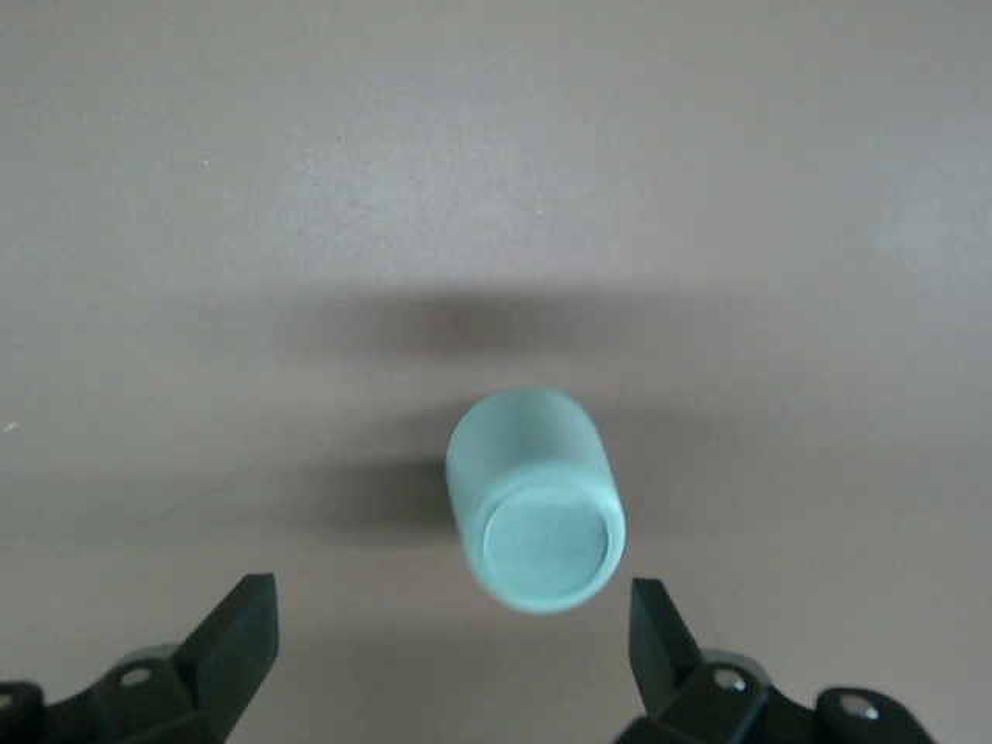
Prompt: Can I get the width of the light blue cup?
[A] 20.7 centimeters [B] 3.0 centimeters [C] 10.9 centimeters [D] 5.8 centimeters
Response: D

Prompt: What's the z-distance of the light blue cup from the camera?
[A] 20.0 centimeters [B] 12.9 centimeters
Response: A

